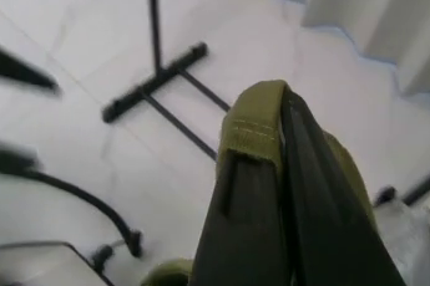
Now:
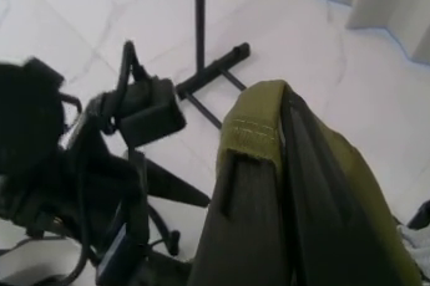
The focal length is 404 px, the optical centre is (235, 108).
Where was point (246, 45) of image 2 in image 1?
[202, 44]
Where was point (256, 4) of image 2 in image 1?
[212, 4]
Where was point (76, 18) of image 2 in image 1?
[28, 21]
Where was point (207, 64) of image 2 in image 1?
[165, 64]
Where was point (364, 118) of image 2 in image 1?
[321, 113]
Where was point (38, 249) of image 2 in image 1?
out of view
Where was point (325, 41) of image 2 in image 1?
[281, 39]
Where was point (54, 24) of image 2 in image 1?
[4, 28]
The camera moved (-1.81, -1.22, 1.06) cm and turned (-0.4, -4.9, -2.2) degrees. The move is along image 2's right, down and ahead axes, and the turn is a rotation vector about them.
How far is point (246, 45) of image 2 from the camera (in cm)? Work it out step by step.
Match in image 1: (202, 44)
Lens distortion: small
Without the rotation = (202, 44) rotated by (0.4, 4.9, 2.2) degrees = (239, 41)
Parallax in x = 239 - 246 = -7 px, too small to triangulate
Estimated depth ~ 129.7 cm
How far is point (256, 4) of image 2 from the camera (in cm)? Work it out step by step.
Match in image 1: (212, 4)
Lens distortion: small
Without the rotation = (212, 4) rotated by (0.4, 4.9, 2.2) degrees = (251, 1)
Parallax in x = 251 - 256 = -5 px, too small to triangulate
Estimated depth ~ 146.2 cm
